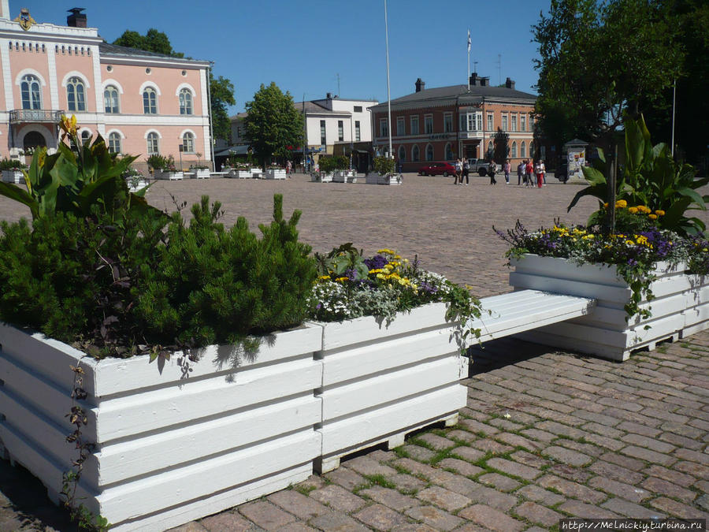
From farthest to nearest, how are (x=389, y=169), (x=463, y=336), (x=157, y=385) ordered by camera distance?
(x=389, y=169) > (x=463, y=336) > (x=157, y=385)

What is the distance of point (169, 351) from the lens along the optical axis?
10.0ft

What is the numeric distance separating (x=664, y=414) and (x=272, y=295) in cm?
290

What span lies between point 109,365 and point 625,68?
32.2 meters

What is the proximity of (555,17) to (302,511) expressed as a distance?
1321 inches

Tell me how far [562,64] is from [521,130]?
43025 millimetres

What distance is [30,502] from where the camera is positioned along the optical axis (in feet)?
11.1

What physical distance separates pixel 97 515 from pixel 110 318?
86 cm

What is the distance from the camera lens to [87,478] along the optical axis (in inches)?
118

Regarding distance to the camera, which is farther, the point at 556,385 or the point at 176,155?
the point at 176,155

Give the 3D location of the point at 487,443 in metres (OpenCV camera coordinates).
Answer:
(0.80, 1.07, 4.10)

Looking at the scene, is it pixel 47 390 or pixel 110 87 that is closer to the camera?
pixel 47 390

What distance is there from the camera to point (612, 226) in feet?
20.1

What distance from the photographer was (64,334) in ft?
10.4

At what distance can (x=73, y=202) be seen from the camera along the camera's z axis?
378 cm

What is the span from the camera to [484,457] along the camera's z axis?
3.90 meters

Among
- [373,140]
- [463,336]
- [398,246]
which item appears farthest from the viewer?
[373,140]

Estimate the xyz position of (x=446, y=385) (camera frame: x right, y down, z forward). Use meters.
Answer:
(0.58, 0.76, 4.31)

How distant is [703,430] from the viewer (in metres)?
4.27

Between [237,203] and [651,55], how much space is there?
20953 millimetres

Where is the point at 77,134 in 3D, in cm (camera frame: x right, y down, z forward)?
(-159, -75, 389)

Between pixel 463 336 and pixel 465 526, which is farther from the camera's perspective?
pixel 463 336

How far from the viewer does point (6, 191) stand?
375cm
